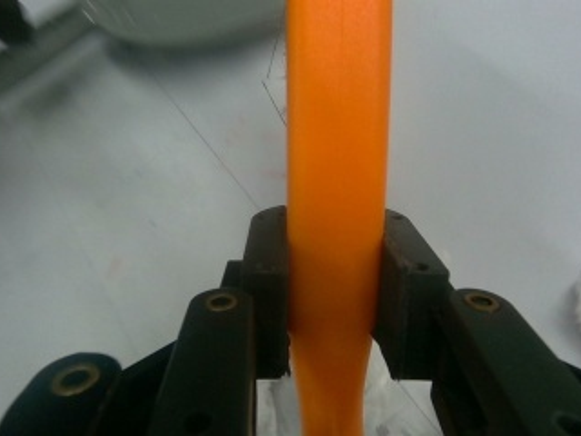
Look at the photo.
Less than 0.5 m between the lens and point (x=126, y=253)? yes
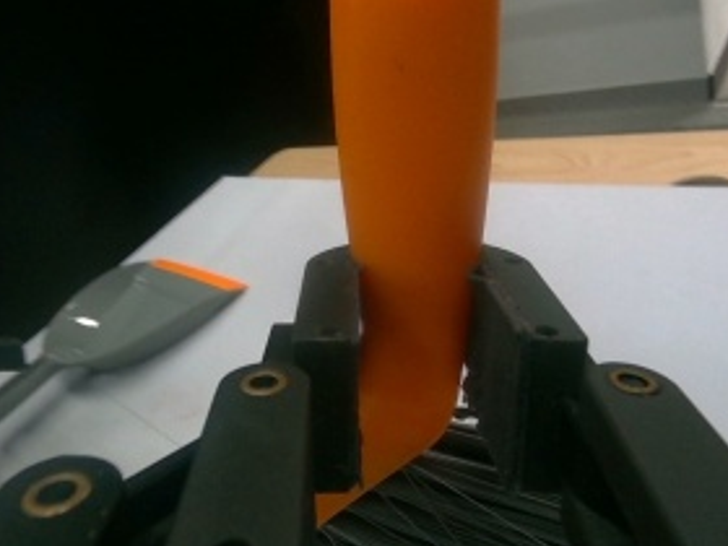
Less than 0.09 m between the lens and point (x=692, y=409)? yes
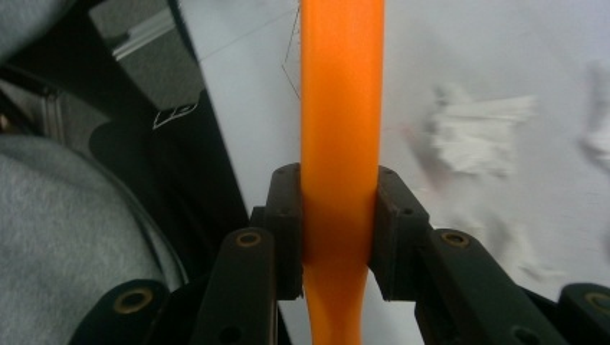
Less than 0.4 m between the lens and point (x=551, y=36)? yes
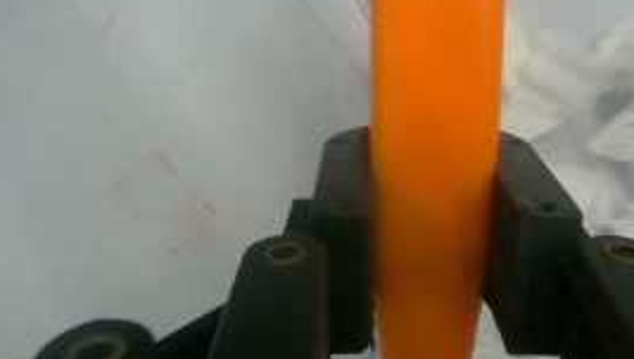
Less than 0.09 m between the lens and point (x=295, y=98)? no
